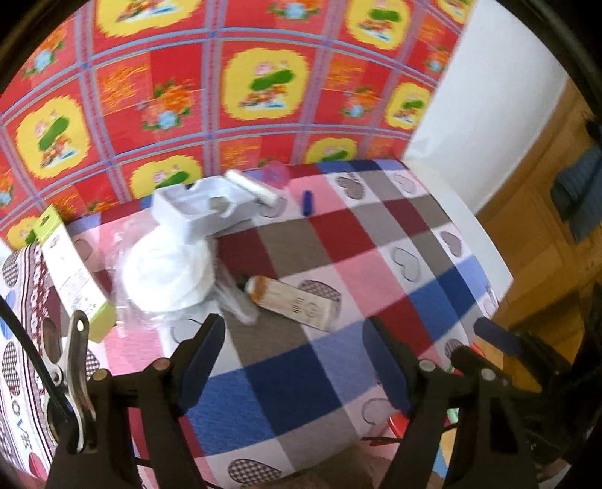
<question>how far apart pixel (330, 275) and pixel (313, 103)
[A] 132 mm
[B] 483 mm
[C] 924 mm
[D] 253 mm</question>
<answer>[D]</answer>
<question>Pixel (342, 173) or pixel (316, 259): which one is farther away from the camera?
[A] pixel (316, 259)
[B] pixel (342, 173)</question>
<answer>[B]</answer>
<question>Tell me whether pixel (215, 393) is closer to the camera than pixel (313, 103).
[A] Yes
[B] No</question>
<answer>[A]</answer>
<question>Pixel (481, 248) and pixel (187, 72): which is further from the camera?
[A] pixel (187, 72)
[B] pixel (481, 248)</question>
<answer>[B]</answer>
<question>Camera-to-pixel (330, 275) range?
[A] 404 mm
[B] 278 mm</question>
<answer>[B]</answer>
